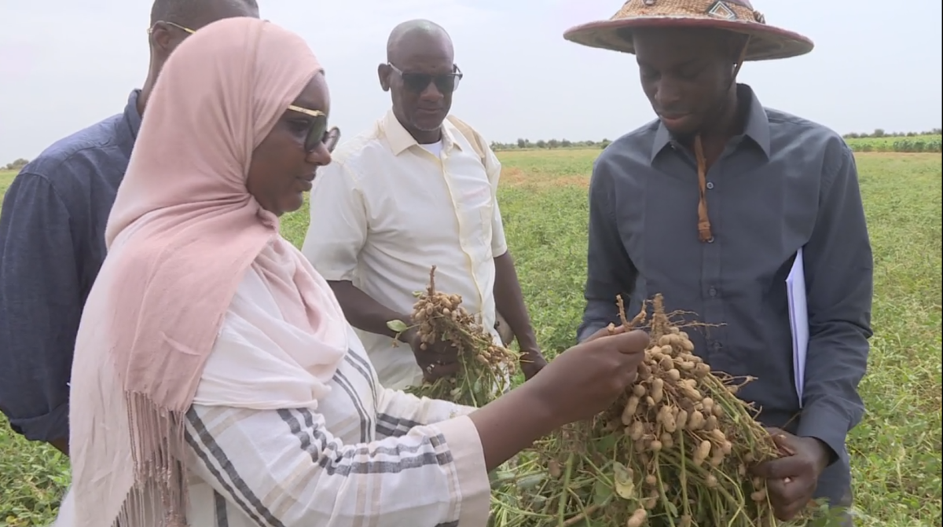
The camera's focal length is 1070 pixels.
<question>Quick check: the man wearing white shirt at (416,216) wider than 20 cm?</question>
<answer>Yes</answer>
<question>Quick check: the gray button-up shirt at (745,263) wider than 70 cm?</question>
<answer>No</answer>
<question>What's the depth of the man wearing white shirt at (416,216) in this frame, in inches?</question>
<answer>Approx. 95.8 in</answer>
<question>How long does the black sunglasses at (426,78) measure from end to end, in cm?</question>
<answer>Approx. 17.8 cm</answer>
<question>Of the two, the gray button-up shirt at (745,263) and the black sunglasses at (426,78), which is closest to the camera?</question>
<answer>The gray button-up shirt</answer>
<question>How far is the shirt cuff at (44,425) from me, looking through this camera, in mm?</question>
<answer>Approx. 1827 mm</answer>
